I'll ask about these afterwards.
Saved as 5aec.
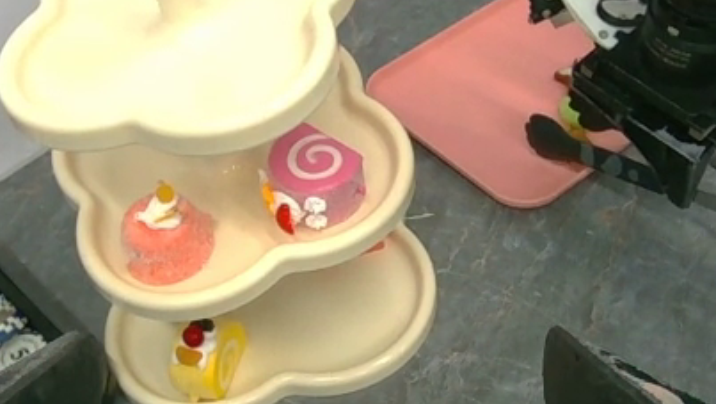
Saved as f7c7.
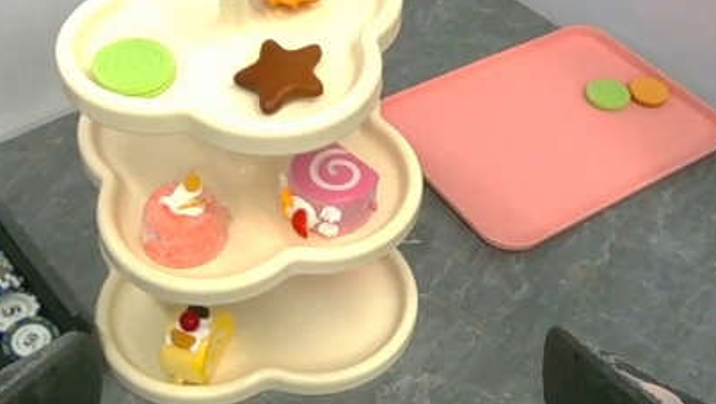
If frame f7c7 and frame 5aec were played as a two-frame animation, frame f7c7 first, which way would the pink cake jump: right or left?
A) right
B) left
A
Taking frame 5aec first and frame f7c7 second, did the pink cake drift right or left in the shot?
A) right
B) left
B
